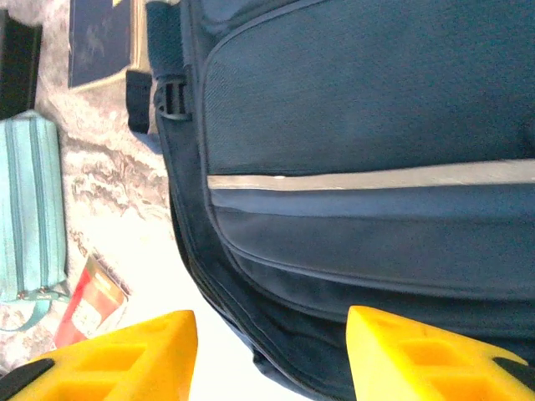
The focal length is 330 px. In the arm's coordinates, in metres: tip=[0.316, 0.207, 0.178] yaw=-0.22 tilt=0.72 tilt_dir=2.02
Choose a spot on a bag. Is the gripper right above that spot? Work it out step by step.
Bag: at (32, 233)
Where the gripper would land: (353, 280)
Offset right in the picture ≈ -0.379 m
Offset up in the picture ≈ 0.030 m
Picture right, in the arm's axes = (cos(yaw), sin(yaw)) = (cos(-0.22), sin(-0.22)) = (0.976, -0.218)
Picture up, in the arm's axes = (-sin(yaw), cos(yaw)) = (0.218, 0.976)
Move = offset right · picture right + offset up · picture up = -0.379 · (0.976, -0.218) + 0.030 · (0.218, 0.976) = (-0.363, 0.112) m
Goal = tip + move = (0.316, 0.207) + (-0.363, 0.112) = (-0.047, 0.319) m
Distance to move = √((-0.363)² + 0.112²) = 0.380 m
Lined up (within 0.02 m)? 0.380 ≥ 0.02, so no
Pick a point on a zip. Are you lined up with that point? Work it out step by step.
Zip: at (12, 154)
Where the gripper would land: (353, 280)
Offset right in the picture ≈ -0.400 m
Offset up in the picture ≈ 0.123 m
Picture right, in the arm's axes = (cos(yaw), sin(yaw)) = (cos(-0.22), sin(-0.22)) = (0.976, -0.218)
Picture up, in the arm's axes = (-sin(yaw), cos(yaw)) = (0.218, 0.976)
Move = offset right · picture right + offset up · picture up = -0.400 · (0.976, -0.218) + 0.123 · (0.218, 0.976) = (-0.364, 0.207) m
Goal = tip + move = (0.316, 0.207) + (-0.364, 0.207) = (-0.048, 0.414) m
Distance to move = √((-0.364)² + 0.207²) = 0.419 m
Lined up (within 0.02 m)? 0.419 ≥ 0.02, so no
